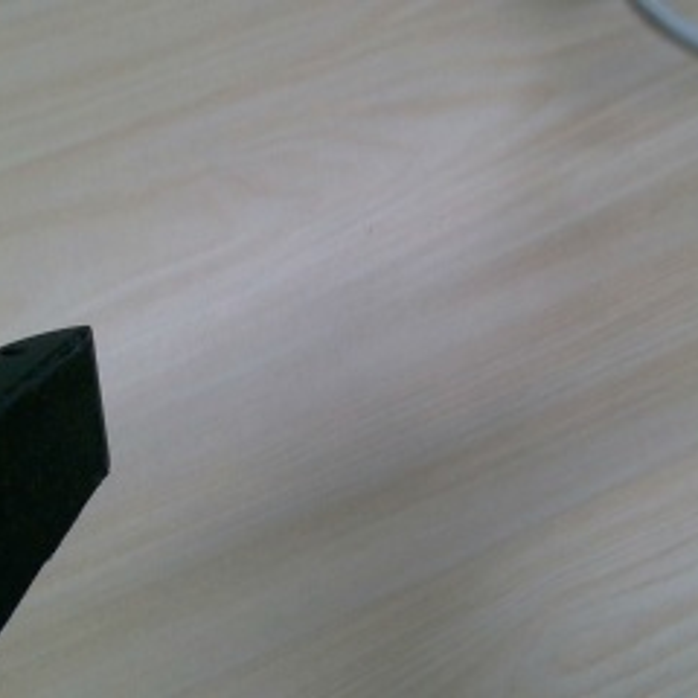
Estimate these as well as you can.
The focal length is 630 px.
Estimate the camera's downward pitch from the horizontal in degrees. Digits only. 72
